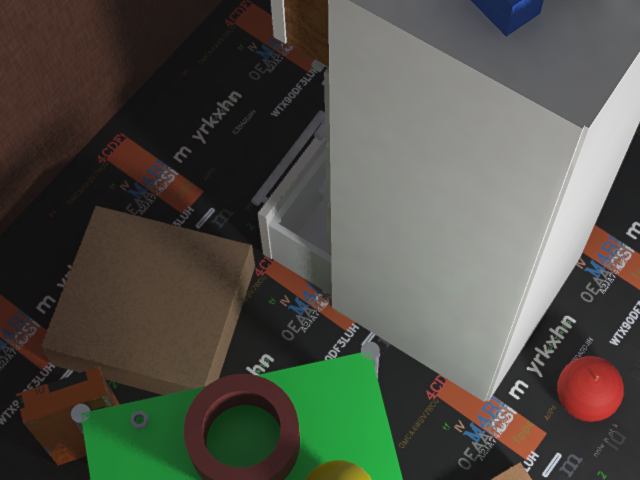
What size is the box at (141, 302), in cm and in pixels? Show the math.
Real span ≈ 20.8 cm
Edge pixels: (66, 282), (234, 327)
Apparent span = sqrt((234 - 66)^2 + (327 - 282)^2) = 174 px
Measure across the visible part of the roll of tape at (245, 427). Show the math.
Real span ≈ 11.0 cm
Edge pixels: (184, 427), (298, 427)
Apparent span = 298 - 184 = 114 px
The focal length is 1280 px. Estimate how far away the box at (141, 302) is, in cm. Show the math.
Distance = focal length * real span / apparent span = 1280 * 20.8 / 174 = 153.0 cm
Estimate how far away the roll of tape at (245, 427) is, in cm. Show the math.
Distance = focal length * real span / apparent span = 1280 * 11.0 / 114 = 123.5 cm
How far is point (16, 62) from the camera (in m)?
1.426
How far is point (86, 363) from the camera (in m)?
1.503
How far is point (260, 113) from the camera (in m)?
1.694
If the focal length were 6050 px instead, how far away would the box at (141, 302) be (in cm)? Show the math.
Distance = focal length * real span / apparent span = 6050 * 20.8 / 174 = 723.2 cm
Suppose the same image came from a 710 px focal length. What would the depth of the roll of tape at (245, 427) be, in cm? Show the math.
Distance = focal length * real span / apparent span = 710 * 11.0 / 114 = 68.5 cm
